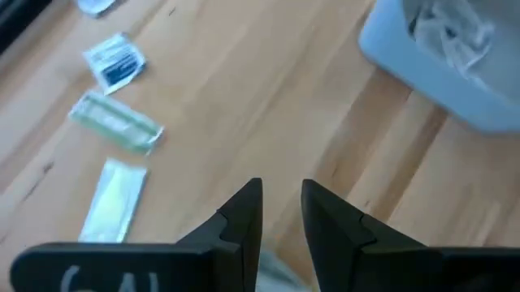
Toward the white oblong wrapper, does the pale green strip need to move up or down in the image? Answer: Down
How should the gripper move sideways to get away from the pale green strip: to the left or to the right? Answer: Right
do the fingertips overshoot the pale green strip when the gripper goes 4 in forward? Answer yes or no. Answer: No
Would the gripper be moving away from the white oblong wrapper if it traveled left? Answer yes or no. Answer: No
